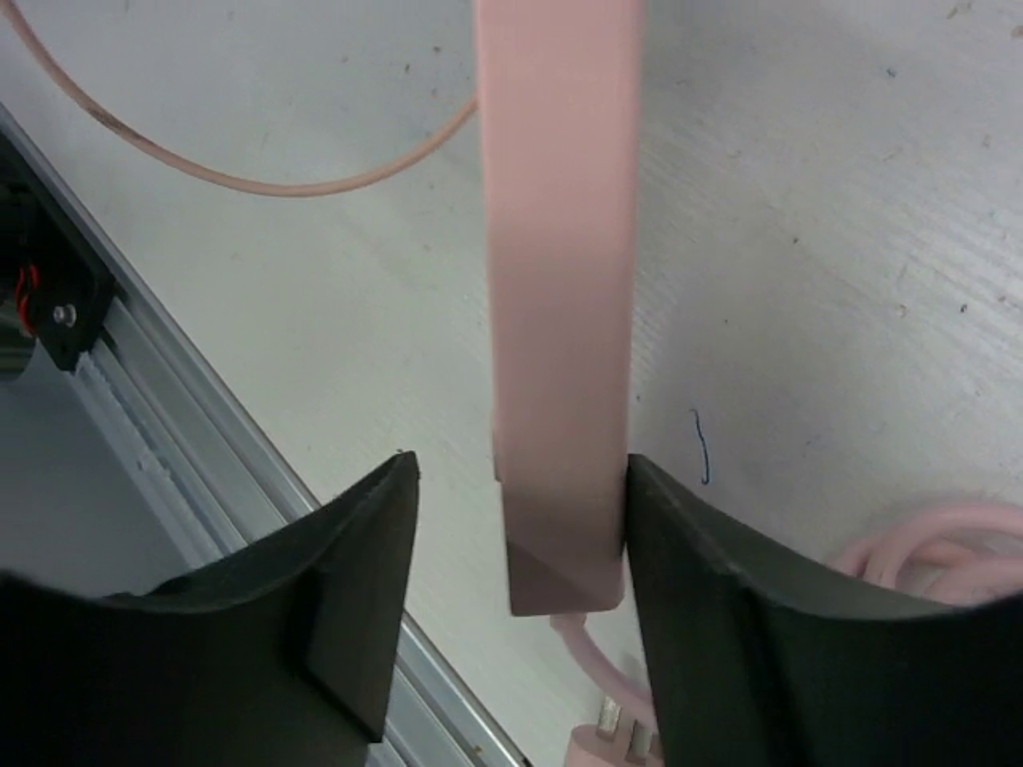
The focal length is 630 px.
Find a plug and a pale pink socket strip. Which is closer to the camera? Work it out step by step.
Plug: pixel (616, 742), depth ≈ 21.0 cm
Pale pink socket strip: pixel (560, 59), depth ≈ 10.2 cm
Depths: 10.2 < 21.0
Answer: pale pink socket strip
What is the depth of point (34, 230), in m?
0.375
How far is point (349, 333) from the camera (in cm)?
27.0
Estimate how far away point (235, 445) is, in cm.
30.9
